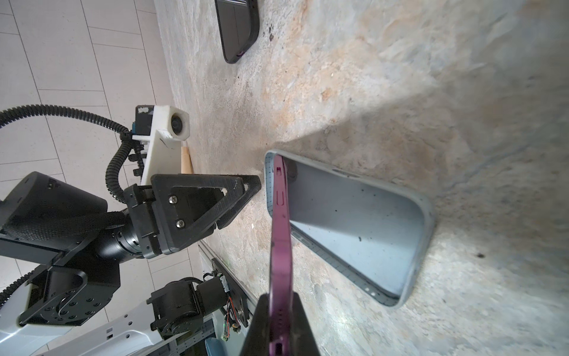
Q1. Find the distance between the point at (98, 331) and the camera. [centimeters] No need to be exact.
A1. about 33 cm

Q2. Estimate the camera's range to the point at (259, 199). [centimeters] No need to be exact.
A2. about 26 cm

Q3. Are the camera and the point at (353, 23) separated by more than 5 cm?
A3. yes

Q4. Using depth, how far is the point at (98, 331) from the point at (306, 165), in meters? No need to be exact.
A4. about 0.43 m

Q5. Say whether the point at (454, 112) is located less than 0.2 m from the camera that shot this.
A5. yes

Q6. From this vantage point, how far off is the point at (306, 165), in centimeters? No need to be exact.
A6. about 17 cm

